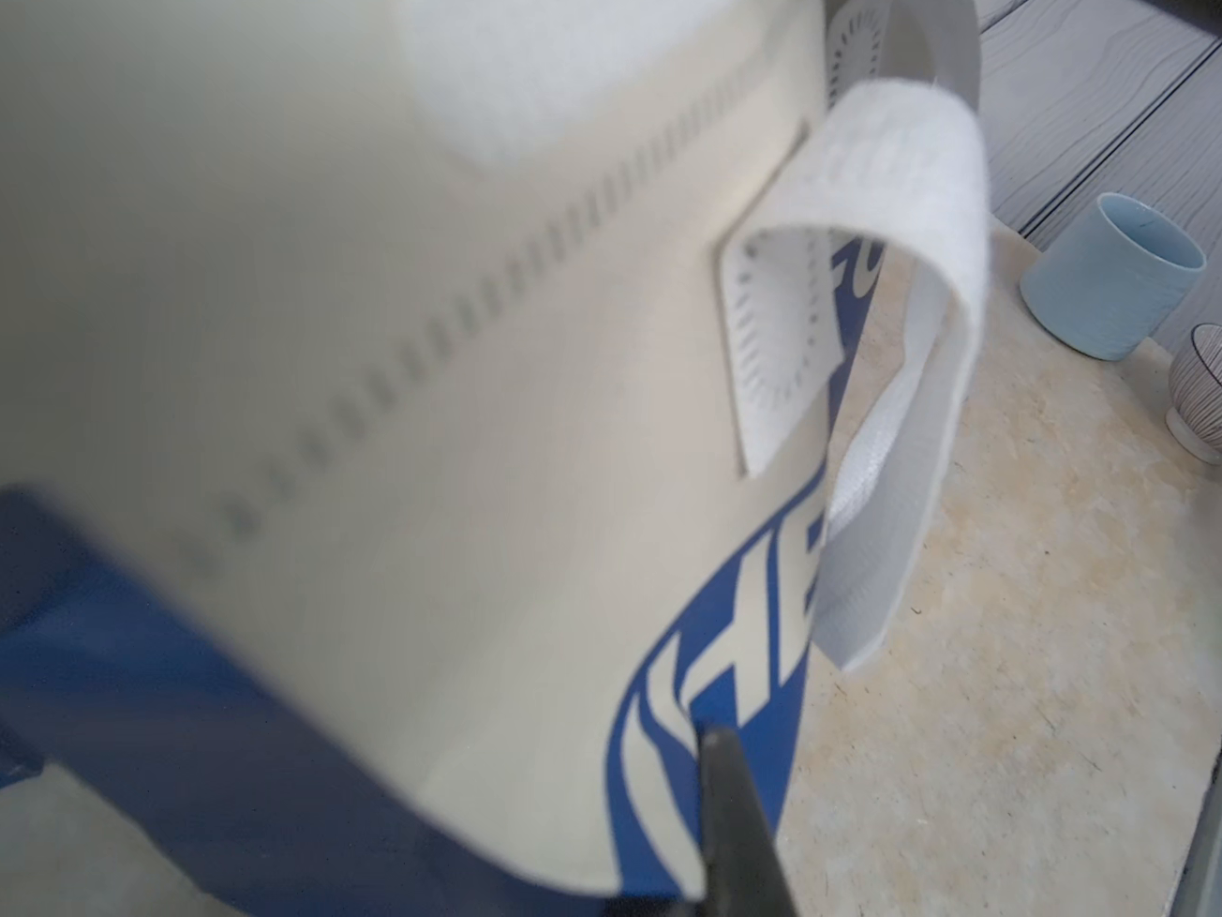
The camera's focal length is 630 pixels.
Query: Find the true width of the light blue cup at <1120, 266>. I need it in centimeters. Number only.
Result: 12.3
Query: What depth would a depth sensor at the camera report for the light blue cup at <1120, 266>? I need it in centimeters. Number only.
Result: 46.1
